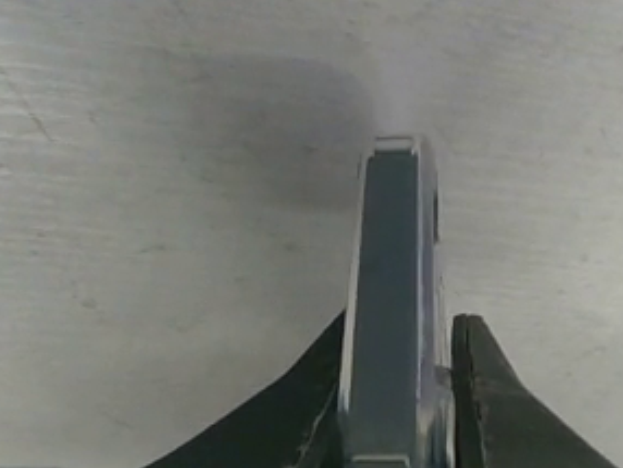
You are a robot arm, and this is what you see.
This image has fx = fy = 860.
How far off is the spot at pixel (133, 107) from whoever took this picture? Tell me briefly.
About 0.137m from the camera.

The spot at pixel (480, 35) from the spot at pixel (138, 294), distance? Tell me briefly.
I'd say 0.083m.

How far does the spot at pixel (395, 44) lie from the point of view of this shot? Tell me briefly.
The spot at pixel (395, 44) sits about 0.134m away.

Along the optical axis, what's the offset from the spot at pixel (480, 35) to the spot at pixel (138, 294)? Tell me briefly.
The gap is 0.037m.

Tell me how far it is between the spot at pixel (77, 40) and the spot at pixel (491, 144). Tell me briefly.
Somewhere around 0.072m.

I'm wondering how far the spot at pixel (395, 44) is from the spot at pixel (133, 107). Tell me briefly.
It comes to 0.042m.

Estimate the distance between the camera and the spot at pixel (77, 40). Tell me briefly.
Close to 0.127m.

